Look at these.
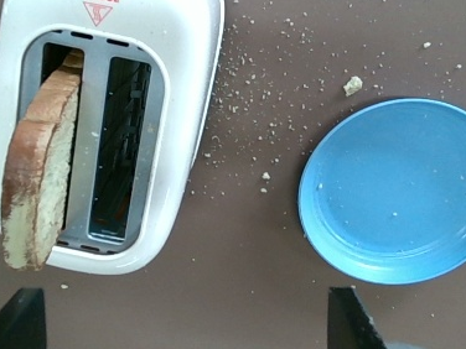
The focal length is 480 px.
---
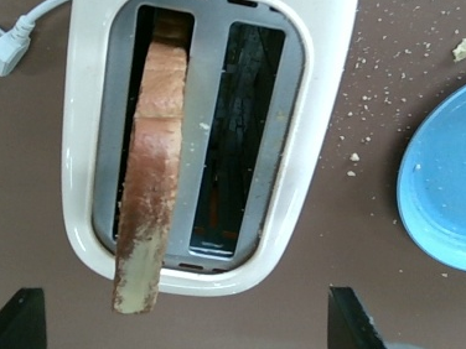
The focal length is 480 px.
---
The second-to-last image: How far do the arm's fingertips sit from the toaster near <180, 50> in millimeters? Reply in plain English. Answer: The distance from the fingertips to the toaster near <180, 50> is 154 mm.
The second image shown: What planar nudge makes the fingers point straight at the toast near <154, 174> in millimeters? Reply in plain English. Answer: The planar move that aligns the end effector with the toast near <154, 174> is 11 mm to the left and 42 mm up.
